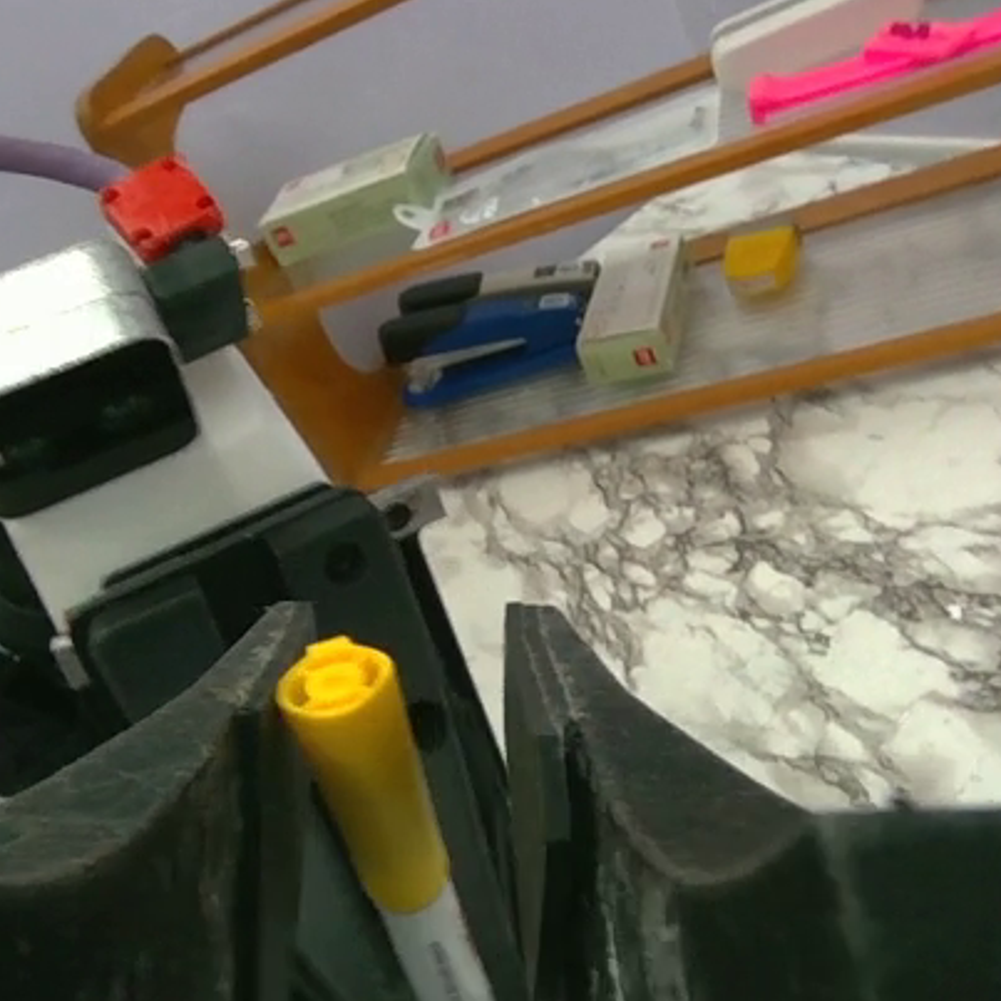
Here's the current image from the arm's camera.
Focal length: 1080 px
- Depth of the yellow cap near 344,701 from the viewer in cm? Use a full sentence.
- The z-distance from the camera to the yellow cap near 344,701 is 11.1 cm.
- Could a parallel gripper set to 3 cm close around the yellow cap near 344,701?
- yes
